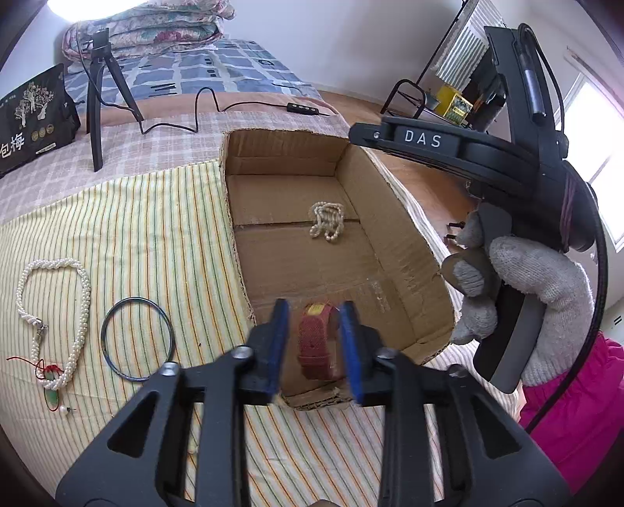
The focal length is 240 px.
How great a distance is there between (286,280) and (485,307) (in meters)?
0.161

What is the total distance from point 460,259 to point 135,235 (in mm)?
262

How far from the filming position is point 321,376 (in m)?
0.107

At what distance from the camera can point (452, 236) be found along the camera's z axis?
939 millimetres

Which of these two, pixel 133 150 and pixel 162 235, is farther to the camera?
pixel 133 150

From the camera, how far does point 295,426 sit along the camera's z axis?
14.7 cm

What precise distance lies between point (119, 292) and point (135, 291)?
0.056ft

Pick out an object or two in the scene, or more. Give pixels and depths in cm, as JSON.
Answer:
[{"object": "striped yellow bedcover", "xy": [136, 233], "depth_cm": 18.7}, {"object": "red woven-strap watch", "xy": [316, 343], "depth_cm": 10.6}]

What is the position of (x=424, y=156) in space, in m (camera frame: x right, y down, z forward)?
(0.049, -0.039, 0.093)

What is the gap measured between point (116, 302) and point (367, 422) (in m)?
0.237

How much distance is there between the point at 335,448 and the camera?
14.3 centimetres

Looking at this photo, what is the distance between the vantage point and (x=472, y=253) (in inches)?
4.47

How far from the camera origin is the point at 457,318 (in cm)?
26.6

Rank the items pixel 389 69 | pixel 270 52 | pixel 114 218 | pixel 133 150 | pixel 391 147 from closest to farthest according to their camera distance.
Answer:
pixel 391 147 < pixel 114 218 < pixel 133 150 < pixel 270 52 < pixel 389 69

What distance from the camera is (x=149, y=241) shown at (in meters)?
0.189

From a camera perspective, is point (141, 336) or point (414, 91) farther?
point (414, 91)

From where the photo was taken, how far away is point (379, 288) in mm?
238

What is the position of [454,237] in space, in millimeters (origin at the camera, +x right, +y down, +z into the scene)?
(626, -40, 938)
